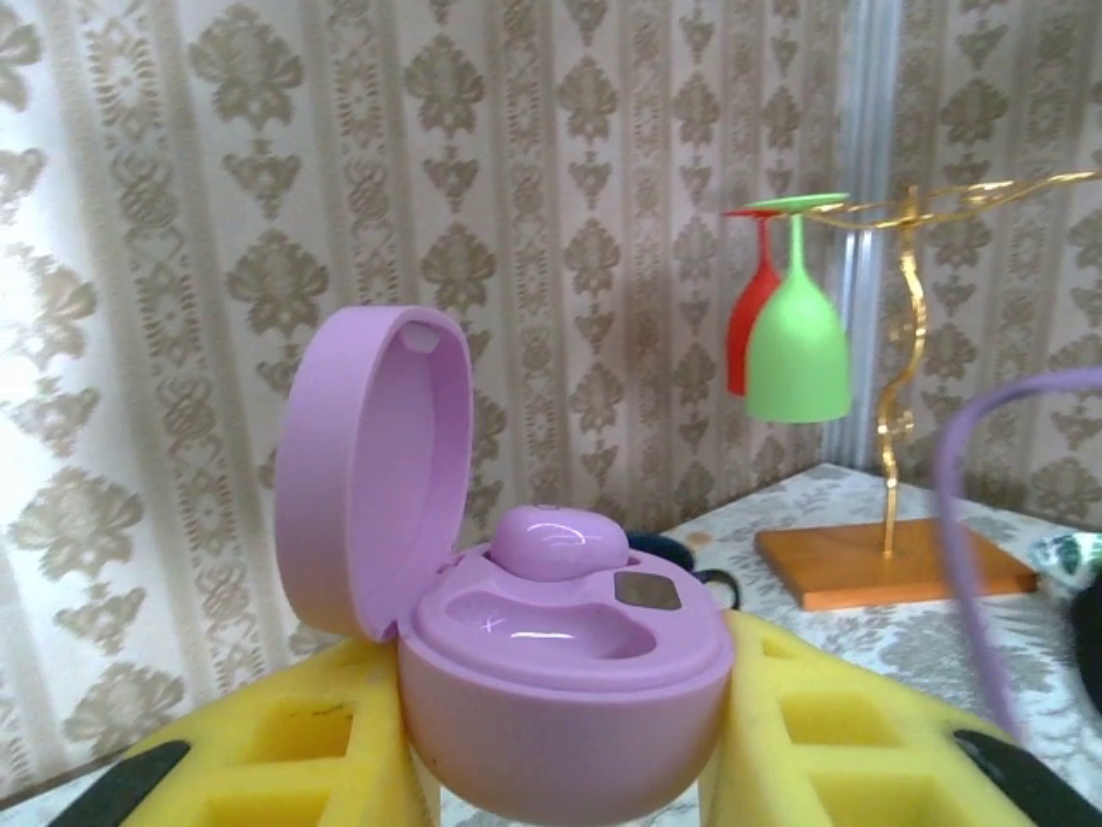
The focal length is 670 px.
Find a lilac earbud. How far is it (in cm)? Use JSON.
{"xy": [544, 543], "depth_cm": 9.2}
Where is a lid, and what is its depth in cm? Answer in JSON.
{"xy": [372, 457], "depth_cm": 8.6}
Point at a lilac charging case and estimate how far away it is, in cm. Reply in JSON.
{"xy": [563, 702], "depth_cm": 6.1}
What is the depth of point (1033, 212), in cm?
71.3
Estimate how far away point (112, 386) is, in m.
0.413
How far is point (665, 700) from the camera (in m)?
0.063
